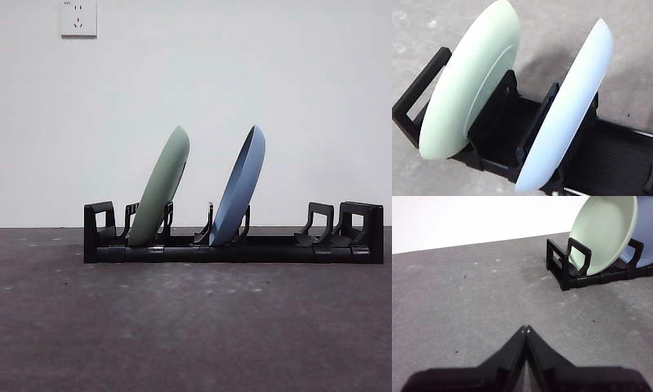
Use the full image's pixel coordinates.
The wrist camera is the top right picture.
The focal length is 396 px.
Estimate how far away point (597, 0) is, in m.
0.644
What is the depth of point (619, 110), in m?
0.521
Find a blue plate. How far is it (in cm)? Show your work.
Position in the image: (566, 118)
Opposite edges: (526, 191), (609, 30)
Span in the image = √((609 - 526)² + (191 - 30)²) = 181 px
Actual span ≈ 15.8 cm
Distance = focal length × actual span / span in the image = 396 × 15.8 / 181 = 34.6 cm
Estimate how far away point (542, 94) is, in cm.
55.3
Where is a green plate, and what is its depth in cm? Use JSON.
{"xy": [469, 79], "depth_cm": 37.3}
